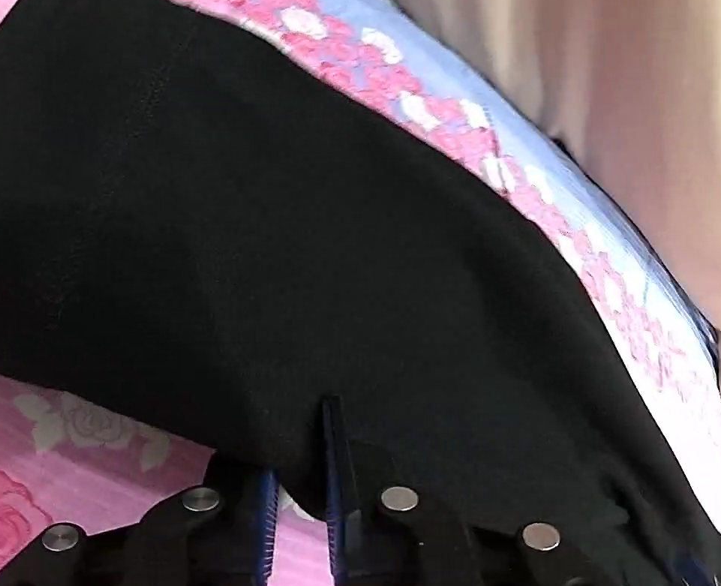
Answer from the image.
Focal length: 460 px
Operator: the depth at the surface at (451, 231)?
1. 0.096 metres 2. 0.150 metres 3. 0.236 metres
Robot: 3
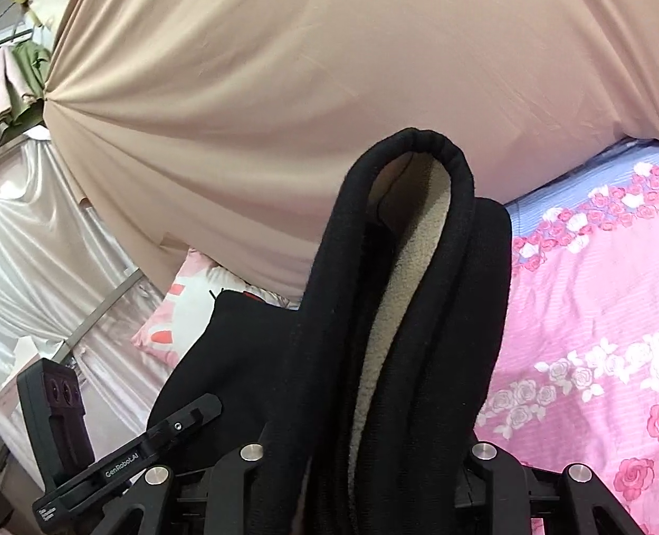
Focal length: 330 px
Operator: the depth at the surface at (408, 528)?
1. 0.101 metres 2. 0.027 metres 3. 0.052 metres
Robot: 3
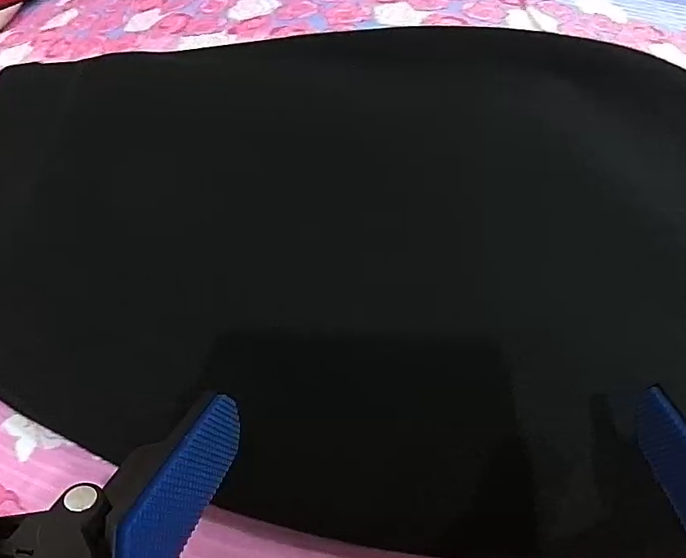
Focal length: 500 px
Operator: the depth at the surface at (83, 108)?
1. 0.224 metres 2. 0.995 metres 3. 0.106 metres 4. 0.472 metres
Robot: 1
